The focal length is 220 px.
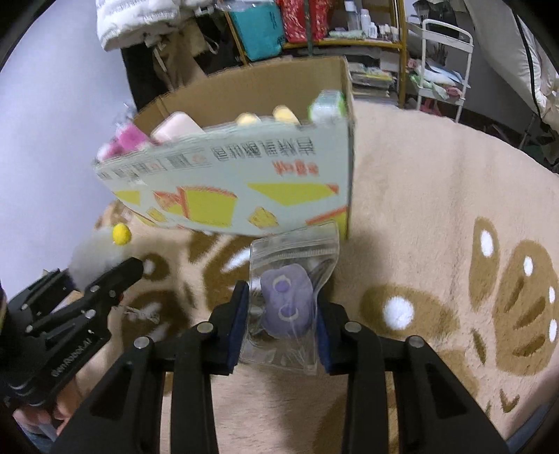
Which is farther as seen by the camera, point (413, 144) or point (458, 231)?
point (413, 144)

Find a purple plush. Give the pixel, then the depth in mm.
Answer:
[288, 304], 105 mm

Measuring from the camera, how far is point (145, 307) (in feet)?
0.63

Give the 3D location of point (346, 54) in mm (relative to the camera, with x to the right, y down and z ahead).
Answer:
(285, -749, 644)

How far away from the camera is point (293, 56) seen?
2.277ft

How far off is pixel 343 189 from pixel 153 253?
218 mm

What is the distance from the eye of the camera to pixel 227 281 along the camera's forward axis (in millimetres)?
187

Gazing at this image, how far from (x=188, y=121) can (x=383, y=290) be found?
28.1cm

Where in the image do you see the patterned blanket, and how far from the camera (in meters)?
(436, 196), 0.177 meters

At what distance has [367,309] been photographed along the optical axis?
0.486 feet

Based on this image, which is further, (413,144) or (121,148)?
(413,144)

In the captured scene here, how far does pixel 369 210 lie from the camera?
18.7 centimetres

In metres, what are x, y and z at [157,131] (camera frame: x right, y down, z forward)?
(-0.145, -0.120, 0.208)

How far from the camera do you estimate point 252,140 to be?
0.329 feet

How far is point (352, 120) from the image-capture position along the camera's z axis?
83mm

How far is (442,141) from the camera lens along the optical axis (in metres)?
0.21

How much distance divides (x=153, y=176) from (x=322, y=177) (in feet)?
0.41

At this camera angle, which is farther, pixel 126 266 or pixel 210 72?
pixel 210 72

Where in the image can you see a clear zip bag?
(293,258)

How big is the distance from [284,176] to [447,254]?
0.16 metres
